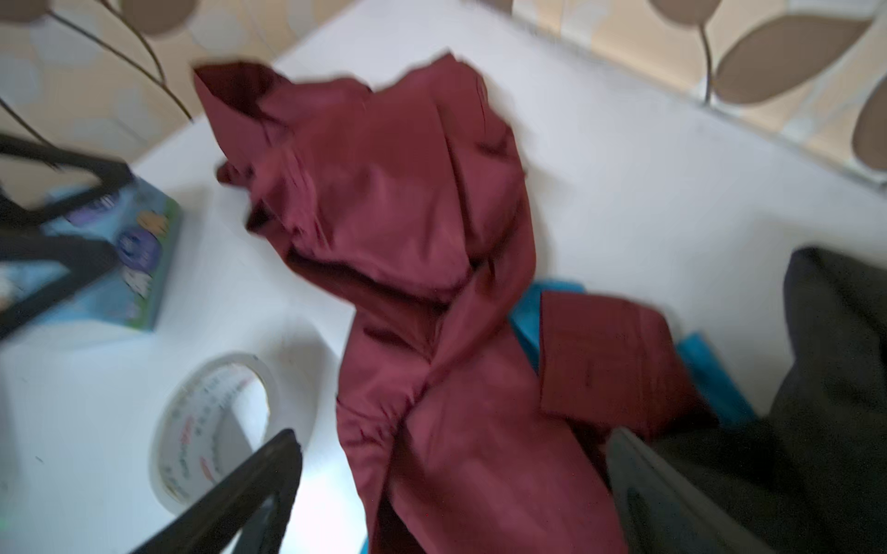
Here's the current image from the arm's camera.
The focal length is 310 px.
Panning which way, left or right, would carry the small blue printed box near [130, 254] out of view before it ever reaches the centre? right
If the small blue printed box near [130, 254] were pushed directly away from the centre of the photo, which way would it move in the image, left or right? left
